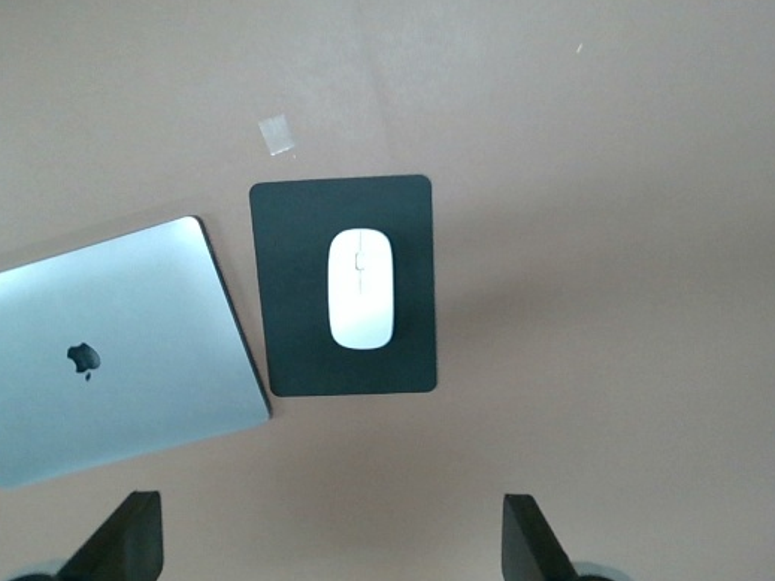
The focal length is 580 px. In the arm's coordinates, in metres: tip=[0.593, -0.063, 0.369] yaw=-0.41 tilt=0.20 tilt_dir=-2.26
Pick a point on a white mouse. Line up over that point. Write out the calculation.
White mouse: at (360, 251)
Going straight down, the gripper lands at: (380, 249)
Offset right in the picture ≈ -0.017 m
Offset up in the picture ≈ -0.001 m
Picture right, in the arm's axes = (cos(yaw), sin(yaw)) = (cos(-0.41), sin(-0.41)) = (0.917, -0.399)
Picture up, in the arm's axes = (-sin(yaw), cos(yaw)) = (0.399, 0.917)
Move = offset right × picture right + offset up × picture up = -0.017 × (0.917, -0.399) + (-0.001) × (0.399, 0.917) = (-0.016, 0.006) m
Target = tip + move = (0.593, -0.063) + (-0.016, 0.006) = (0.577, -0.057) m
Length of the move = √((-0.016)² + 0.006²) = 0.017 m
Lined up before moving (within 0.02 m)? 0.017 < 0.02, so yes
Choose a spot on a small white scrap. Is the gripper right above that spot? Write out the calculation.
Small white scrap: at (274, 129)
Going straight down, the gripper lands at: (380, 249)
Offset right in the picture ≈ -0.091 m
Offset up in the picture ≈ 0.102 m
Picture right, in the arm's axes = (cos(yaw), sin(yaw)) = (cos(-0.41), sin(-0.41)) = (0.917, -0.399)
Picture up, in the arm's axes = (-sin(yaw), cos(yaw)) = (0.399, 0.917)
Move = offset right × picture right + offset up × picture up = -0.091 × (0.917, -0.399) + 0.102 × (0.399, 0.917) = (-0.043, 0.130) m
Target = tip + move = (0.593, -0.063) + (-0.043, 0.130) = (0.550, 0.067) m
Length of the move = √((-0.043)² + 0.130²) = 0.137 m
Lined up (within 0.02 m)? 0.137 ≥ 0.02, so no
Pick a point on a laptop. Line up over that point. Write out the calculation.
Laptop: at (102, 353)
Going straight down, the gripper lands at: (380, 249)
Offset right in the picture ≈ -0.262 m
Offset up in the picture ≈ -0.095 m
Picture right, in the arm's axes = (cos(yaw), sin(yaw)) = (cos(-0.41), sin(-0.41)) = (0.917, -0.399)
Picture up, in the arm's axes = (-sin(yaw), cos(yaw)) = (0.399, 0.917)
Move = offset right × picture right + offset up × picture up = -0.262 × (0.917, -0.399) + (-0.095) × (0.399, 0.917) = (-0.278, 0.017) m
Target = tip + move = (0.593, -0.063) + (-0.278, 0.017) = (0.315, -0.046) m
Length of the move = √((-0.278)² + 0.017²) = 0.279 m
Lined up before moving (within 0.02 m)? 0.279 ≥ 0.02, so no
